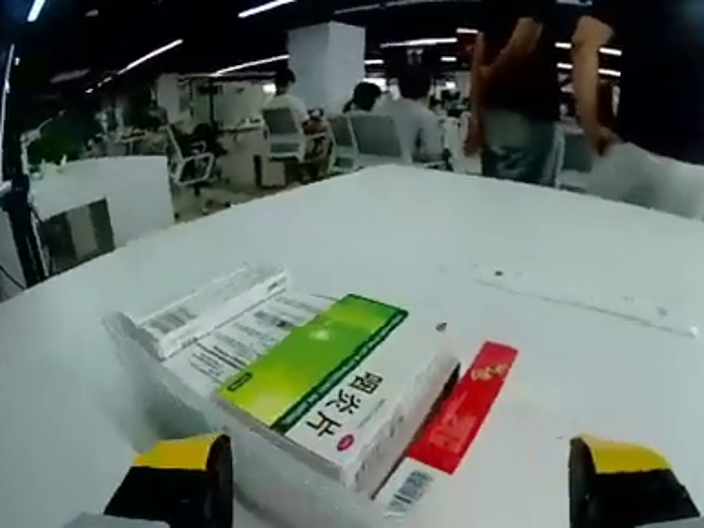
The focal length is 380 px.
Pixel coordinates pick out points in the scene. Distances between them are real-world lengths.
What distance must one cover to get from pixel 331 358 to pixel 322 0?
5122 mm

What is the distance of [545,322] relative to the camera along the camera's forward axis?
0.318 m

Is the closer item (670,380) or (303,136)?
(670,380)

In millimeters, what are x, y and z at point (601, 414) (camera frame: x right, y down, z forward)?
(166, 103, 206)

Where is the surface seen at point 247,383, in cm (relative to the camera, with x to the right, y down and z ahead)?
(-5.0, 5.6, 17.1)

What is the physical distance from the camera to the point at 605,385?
23.0 centimetres

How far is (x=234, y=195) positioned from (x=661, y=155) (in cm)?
372.8

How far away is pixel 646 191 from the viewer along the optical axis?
31.78 inches

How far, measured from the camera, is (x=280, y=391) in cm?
16.6

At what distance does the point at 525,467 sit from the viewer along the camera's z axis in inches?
7.08

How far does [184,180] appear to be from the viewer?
3.254 metres

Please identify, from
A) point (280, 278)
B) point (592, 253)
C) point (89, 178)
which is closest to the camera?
point (280, 278)

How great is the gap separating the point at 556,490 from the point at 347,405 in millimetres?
128

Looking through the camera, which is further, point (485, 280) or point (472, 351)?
point (485, 280)

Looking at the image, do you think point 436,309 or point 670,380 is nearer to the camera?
point 670,380

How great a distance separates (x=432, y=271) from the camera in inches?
16.81

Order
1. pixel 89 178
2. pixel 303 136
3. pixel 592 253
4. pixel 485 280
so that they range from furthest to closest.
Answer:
pixel 303 136, pixel 89 178, pixel 592 253, pixel 485 280

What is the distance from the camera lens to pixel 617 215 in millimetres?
657

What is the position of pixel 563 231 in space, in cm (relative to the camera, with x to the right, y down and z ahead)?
(34.0, -5.5, 55.3)

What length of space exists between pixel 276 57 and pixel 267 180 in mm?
1790

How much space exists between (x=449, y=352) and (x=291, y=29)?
518.8 cm

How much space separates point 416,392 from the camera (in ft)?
0.565

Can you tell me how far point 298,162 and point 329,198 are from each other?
2.679 metres
